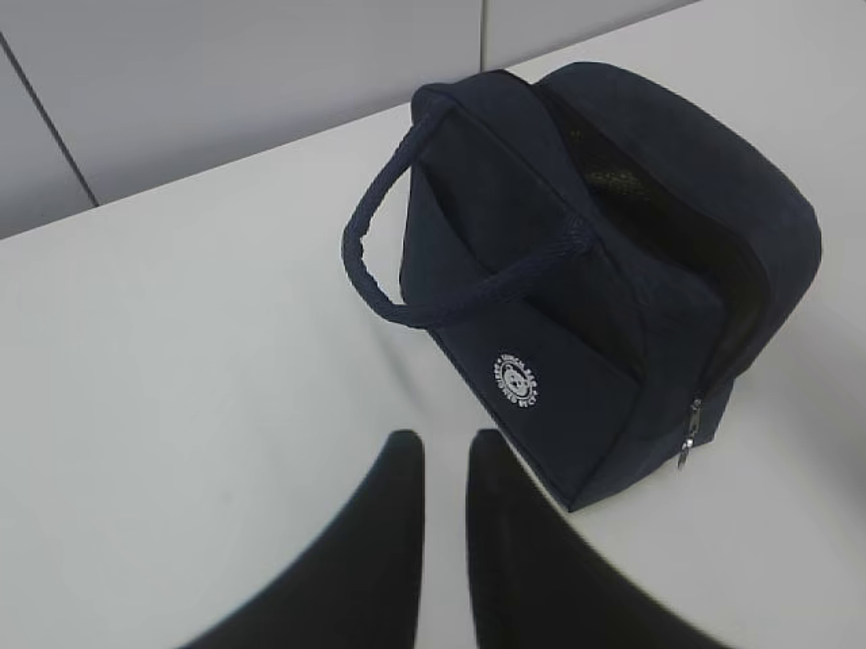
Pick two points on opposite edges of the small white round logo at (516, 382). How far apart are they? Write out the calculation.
True span ≈ 3.4 cm
Edges: (496, 358), (535, 404)
Apparent span = √((535 - 496)² + (404 - 358)²) = 60 px
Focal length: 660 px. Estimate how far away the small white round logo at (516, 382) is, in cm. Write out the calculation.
Depth = focal length × true span / apparent span = 660 × 3.4 / 60 = 37.4 cm
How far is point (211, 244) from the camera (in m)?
0.555
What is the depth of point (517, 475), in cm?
9.9
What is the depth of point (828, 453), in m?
0.434
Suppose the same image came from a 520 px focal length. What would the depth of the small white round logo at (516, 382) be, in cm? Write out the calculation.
Depth = focal length × true span / apparent span = 520 × 3.4 / 60 = 29.5 cm
